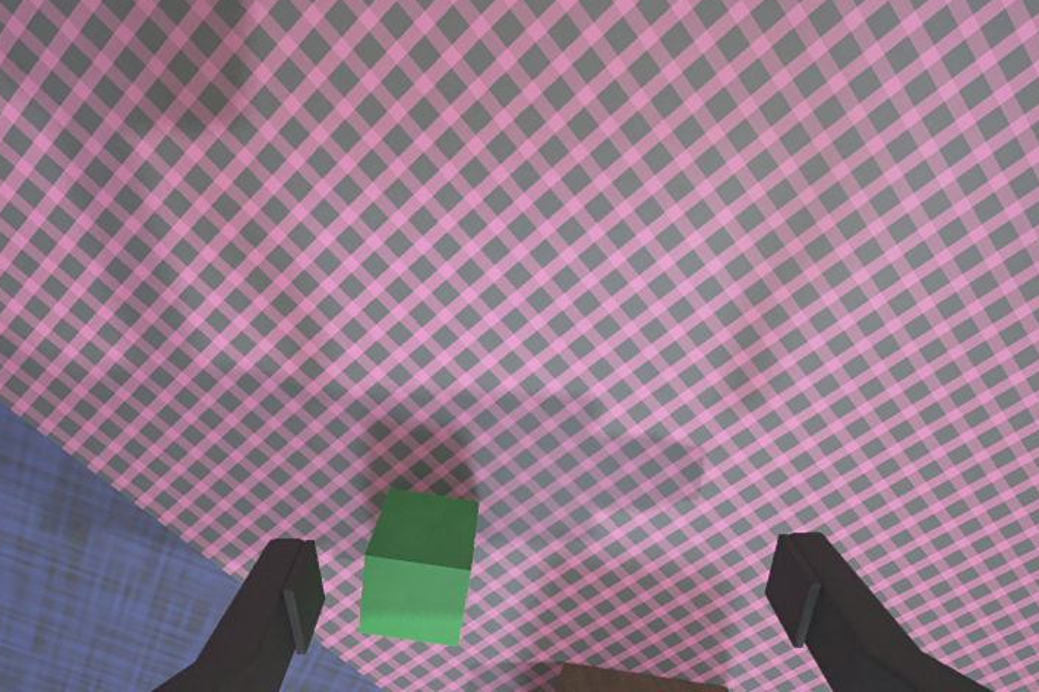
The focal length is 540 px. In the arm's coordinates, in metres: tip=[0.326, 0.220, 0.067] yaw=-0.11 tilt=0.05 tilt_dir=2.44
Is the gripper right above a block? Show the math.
Block: pixel (419, 568)
Where the gripper would land: (541, 474)
Offset right in the image ≈ -0.033 m
Offset up in the image ≈ -0.010 m
Image right, in the arm's axes = (cos(yaw), sin(yaw)) = (cos(-0.11), sin(-0.11)) = (0.994, -0.110)
Image up, in the arm's axes = (-sin(yaw), cos(yaw)) = (0.110, 0.994)
Move = offset right · image right + offset up · image up = -0.033 · (0.994, -0.110) + (-0.010) · (0.110, 0.994) = (-0.034, -0.006) m
New position = tip + move = (0.326, 0.220) + (-0.034, -0.006) = (0.292, 0.214) m
Length of the move = √((-0.034)² + (-0.006)²) = 0.035 m
Lined up (within 0.02 m)? 0.035 ≥ 0.02, so no
